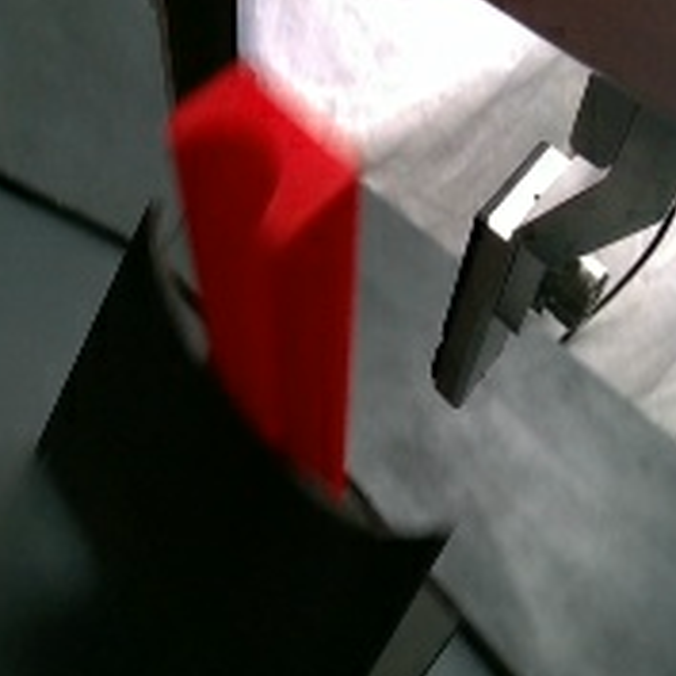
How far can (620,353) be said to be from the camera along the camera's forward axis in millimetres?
552

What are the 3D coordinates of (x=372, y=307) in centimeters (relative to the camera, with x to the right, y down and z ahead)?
(2.6, -1.8, 47.7)

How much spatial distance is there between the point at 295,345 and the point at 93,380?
9.0 centimetres

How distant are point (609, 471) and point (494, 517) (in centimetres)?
9.0

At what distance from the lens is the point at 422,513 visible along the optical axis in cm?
37.9

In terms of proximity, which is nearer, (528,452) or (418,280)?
(528,452)

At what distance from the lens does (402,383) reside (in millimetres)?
436

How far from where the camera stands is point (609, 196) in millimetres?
94

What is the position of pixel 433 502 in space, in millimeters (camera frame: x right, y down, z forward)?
(59, 78, 385)

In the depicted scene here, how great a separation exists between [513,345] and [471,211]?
7.26 inches

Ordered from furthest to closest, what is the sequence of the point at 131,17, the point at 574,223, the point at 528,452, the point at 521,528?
the point at 131,17, the point at 528,452, the point at 521,528, the point at 574,223

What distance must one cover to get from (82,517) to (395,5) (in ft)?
2.050

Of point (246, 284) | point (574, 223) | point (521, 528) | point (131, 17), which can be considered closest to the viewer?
point (574, 223)

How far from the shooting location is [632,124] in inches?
3.50

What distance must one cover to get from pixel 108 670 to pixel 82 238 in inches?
11.95

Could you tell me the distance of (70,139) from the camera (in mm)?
405

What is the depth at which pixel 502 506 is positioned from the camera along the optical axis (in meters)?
0.390

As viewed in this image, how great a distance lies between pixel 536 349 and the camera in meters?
0.472

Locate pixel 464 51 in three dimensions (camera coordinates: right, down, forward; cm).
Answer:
(13.0, -22.4, 63.7)

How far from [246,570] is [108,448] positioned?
5.8cm

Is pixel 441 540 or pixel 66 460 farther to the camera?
pixel 66 460

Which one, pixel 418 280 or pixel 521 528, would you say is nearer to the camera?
pixel 521 528

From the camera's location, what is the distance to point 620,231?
0.094 m
